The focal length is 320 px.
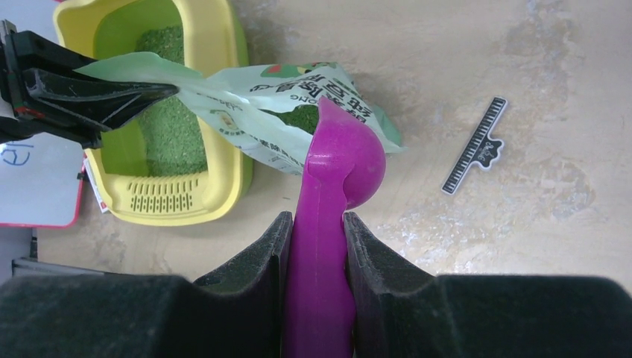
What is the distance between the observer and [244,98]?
0.972 feet

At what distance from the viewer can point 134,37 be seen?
0.579m

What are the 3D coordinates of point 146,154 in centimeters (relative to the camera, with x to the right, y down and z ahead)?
(-33.3, -5.8, 60.9)

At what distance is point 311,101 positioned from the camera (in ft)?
0.967

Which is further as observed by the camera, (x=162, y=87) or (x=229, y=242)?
(x=229, y=242)

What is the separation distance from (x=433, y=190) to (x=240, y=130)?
28.8 cm

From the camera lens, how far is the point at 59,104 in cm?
26.1

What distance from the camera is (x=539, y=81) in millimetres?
432

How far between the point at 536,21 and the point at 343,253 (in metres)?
0.486

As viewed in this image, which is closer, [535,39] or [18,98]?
[18,98]

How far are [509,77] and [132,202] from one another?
1.945ft

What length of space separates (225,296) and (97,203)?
2.508 ft

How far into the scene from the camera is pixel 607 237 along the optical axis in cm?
41.8

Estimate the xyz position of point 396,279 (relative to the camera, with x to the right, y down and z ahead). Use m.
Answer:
(0.017, 0.022, 0.074)

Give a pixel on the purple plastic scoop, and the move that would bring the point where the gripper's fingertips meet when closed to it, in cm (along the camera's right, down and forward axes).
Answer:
(339,168), offset (1.1, -2.4, 1.7)

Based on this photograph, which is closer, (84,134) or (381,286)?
(381,286)

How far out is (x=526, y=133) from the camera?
1.439 feet

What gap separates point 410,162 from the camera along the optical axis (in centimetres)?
48.4

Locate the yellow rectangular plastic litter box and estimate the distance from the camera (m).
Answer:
(171,215), 0.494 m
